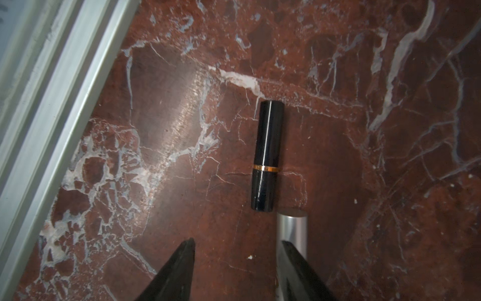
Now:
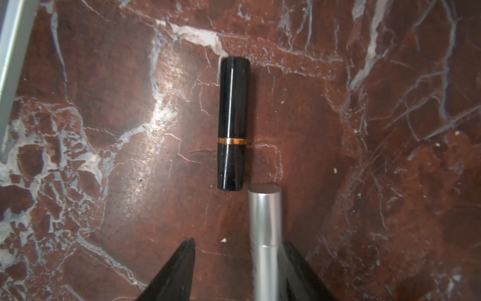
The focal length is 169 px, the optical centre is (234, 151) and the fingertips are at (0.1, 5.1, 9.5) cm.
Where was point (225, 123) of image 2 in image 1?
[261, 153]
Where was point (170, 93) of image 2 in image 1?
[214, 123]
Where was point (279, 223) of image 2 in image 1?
[305, 245]
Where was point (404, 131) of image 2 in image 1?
[419, 171]
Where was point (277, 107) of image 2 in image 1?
[304, 141]
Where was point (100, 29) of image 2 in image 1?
[164, 70]
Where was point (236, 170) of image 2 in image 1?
[267, 193]
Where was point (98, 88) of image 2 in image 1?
[156, 116]
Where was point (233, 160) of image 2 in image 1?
[266, 185]
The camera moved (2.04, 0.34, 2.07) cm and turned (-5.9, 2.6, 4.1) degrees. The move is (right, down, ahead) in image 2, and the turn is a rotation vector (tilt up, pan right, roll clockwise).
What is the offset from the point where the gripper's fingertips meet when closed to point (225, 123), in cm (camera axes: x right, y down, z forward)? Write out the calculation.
In image 1: (261, 153)
Lens distortion: small
Without the rotation = (261, 153) rotated by (5.9, -2.6, -4.1) degrees = (253, 134)
Parallax in x = 253 - 225 = 28 px
Pixels from centre = 253 - 234 = 19 px
Depth = (focal length * move right - pixels from centre * move ahead) / parallax = (169 * 2.04 - 19 * 2.07) / 28 = (344.76 - 39.33) / 28 = 305.43 / 28 = 10.9 cm
Right of the camera = (x - centre x) * depth / focal length = (225 - 234) * 10.9 / 169 = -0.6 cm
Down from the camera = (y - centre y) * depth / focal length = (123 - 151) * 10.9 / 169 = -1.8 cm
Offset = (right, down, depth) - fingertips = (-0.6, -1.8, 10.9) - (0.1, 5.1, 9.5) = (-0.7, -6.9, 1.4) cm
Would the fingertips close on that exact spot? no
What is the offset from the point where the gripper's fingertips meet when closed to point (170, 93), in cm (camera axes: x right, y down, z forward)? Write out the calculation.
In image 1: (214, 123)
Lens distortion: small
Without the rotation = (214, 123) rotated by (5.9, -2.6, -4.1) degrees = (203, 106)
Parallax in x = 203 - 170 = 33 px
Pixels from centre = 203 - 234 = -31 px
Depth = (focal length * move right - pixels from centre * move ahead) / parallax = (169 * 2.04 - (-31) * 2.07) / 33 = (344.76 - (-64.17)) / 33 = 408.93 / 33 = 12.4 cm
Right of the camera ~ -4.7 cm
Down from the camera ~ -4.0 cm
Offset = (right, down, depth) - fingertips = (-4.7, -4.0, 12.4) - (0.1, 5.1, 9.5) = (-4.8, -9.1, 2.9) cm
Would the fingertips close on that exact spot? no
